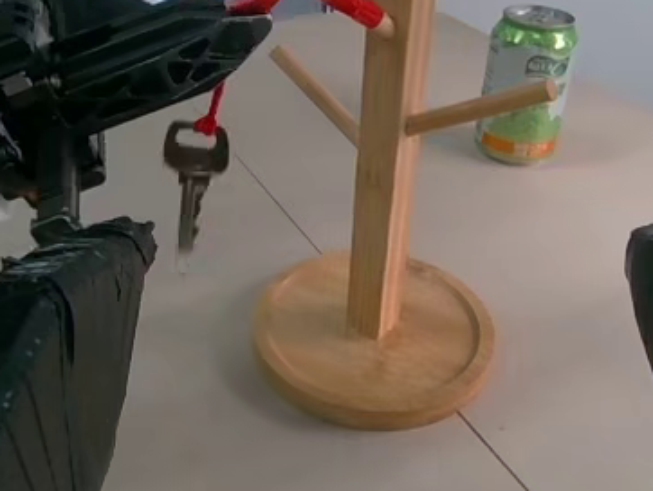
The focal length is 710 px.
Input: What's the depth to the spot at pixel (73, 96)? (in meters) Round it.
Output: 0.23
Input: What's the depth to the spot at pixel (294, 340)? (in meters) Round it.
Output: 0.36
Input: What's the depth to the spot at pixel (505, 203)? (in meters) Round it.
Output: 0.51
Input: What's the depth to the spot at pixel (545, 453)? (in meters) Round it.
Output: 0.33
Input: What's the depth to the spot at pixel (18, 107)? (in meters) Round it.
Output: 0.23
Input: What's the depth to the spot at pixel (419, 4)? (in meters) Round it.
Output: 0.28
